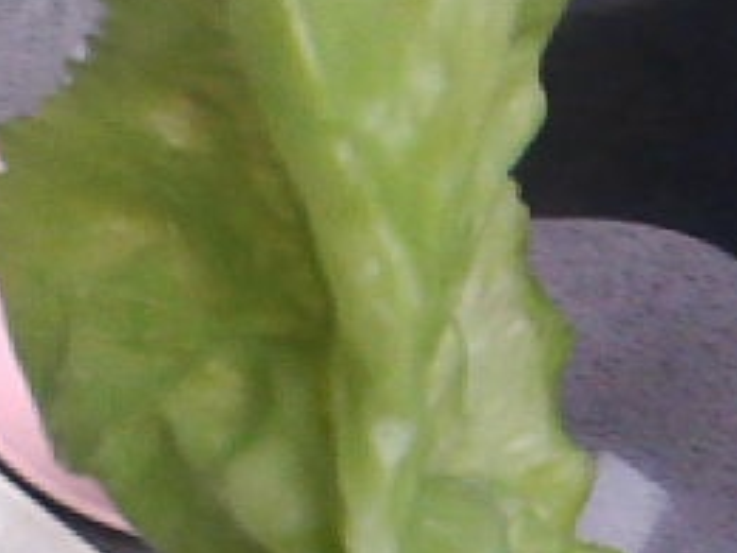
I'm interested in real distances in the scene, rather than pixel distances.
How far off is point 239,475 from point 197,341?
0.55 inches

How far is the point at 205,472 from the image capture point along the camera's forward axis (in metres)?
0.114

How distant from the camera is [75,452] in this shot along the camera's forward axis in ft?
0.408

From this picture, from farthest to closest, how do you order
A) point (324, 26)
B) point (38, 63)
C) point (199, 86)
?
point (38, 63) → point (199, 86) → point (324, 26)

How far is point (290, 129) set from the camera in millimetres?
102

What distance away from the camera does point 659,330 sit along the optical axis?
63.0 centimetres

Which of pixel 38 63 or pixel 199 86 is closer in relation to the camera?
pixel 199 86

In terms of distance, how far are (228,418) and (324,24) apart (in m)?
0.033

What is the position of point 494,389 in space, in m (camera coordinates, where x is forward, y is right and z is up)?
(0.127, 0.012, -0.010)

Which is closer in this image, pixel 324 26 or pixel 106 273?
pixel 324 26

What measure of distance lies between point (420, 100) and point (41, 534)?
14.64 inches

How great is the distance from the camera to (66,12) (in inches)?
24.82

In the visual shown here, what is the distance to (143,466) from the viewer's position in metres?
0.121

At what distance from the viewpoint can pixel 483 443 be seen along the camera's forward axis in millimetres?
125

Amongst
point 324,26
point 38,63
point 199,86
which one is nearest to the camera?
point 324,26

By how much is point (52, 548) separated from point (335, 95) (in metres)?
0.374

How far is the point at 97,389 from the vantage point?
4.78 inches

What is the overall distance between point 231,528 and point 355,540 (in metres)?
0.017

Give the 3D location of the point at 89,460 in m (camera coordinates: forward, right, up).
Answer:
(0.124, -0.024, -0.016)

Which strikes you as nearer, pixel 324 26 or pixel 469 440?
pixel 324 26

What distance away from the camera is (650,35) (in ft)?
0.659

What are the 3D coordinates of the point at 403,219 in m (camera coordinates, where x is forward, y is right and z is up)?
(0.103, 0.003, 0.004)
